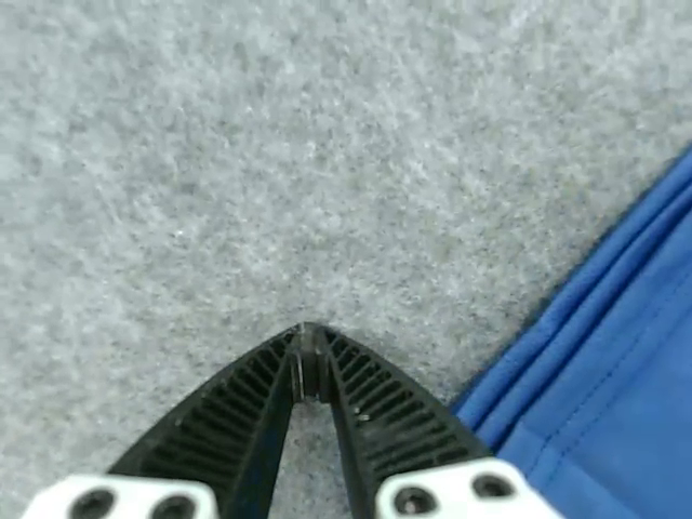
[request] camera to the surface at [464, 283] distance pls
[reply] About 119 mm
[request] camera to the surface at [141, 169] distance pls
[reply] About 114 mm
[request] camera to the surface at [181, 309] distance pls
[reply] About 120 mm
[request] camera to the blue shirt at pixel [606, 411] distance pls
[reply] About 119 mm
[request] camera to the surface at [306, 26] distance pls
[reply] About 108 mm
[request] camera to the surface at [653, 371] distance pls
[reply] About 117 mm
